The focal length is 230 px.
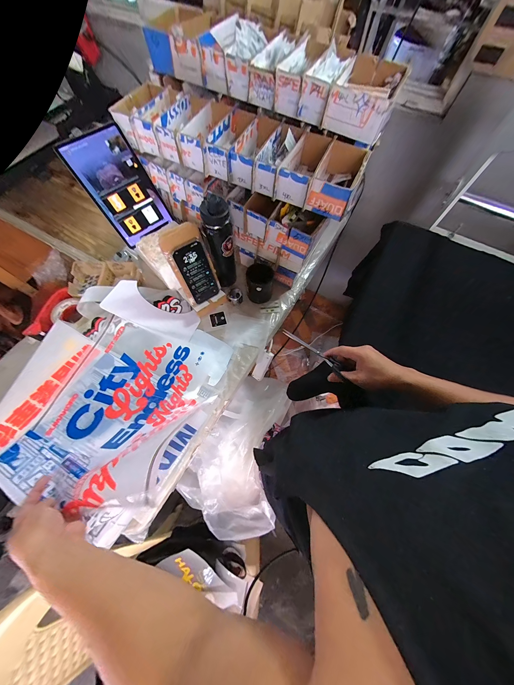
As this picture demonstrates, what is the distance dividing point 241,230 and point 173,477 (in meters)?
0.668

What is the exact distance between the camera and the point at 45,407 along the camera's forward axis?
529mm

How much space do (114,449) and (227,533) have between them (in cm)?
44.0

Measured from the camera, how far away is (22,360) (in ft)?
2.152

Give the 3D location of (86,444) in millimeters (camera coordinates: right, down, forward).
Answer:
(-352, 212, 475)

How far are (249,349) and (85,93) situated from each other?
1507mm

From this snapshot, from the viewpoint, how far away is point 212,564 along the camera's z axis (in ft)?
2.148

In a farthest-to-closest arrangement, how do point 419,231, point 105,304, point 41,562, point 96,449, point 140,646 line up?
point 419,231, point 105,304, point 96,449, point 41,562, point 140,646

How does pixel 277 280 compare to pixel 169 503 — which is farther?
pixel 169 503

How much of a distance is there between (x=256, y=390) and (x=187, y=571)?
56.9 centimetres

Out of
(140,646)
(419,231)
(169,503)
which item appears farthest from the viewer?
(169,503)

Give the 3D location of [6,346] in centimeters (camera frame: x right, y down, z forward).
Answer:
(-166.3, 2.9, 153.8)

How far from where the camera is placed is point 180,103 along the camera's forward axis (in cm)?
58.9

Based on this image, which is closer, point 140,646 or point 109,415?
point 140,646

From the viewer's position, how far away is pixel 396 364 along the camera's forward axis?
0.414 meters

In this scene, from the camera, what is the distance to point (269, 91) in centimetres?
53.6

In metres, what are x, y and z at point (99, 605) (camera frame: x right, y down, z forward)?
(-0.179, 0.299, 0.259)

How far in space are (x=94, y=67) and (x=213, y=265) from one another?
138.3 cm

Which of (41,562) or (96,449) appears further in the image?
(96,449)

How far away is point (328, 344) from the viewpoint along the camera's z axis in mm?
1472

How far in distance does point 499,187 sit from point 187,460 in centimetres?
113.8

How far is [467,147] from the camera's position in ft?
2.232

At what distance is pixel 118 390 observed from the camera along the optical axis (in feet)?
1.834
